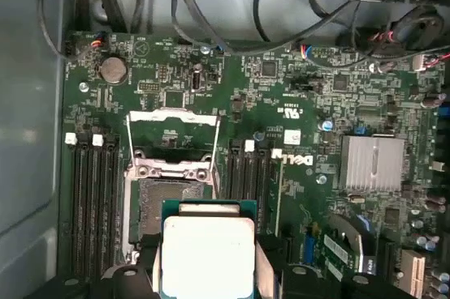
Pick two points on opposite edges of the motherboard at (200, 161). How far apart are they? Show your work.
Actual span ≈ 30.6 cm
Endpoints: (60, 154), (432, 175)
Span in the image = √((432 - 60)² + (175 - 154)²) = 373 px
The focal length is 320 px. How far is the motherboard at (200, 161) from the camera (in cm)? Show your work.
Depth = focal length · actual span / span in the image = 320 · 30.6 / 373 = 26.3 cm
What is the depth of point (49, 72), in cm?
23.6
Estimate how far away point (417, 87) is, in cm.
25.9
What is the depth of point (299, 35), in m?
0.25
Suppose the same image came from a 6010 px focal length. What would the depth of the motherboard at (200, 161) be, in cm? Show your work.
Depth = focal length · actual span / span in the image = 6010 · 30.6 / 373 = 493.0 cm
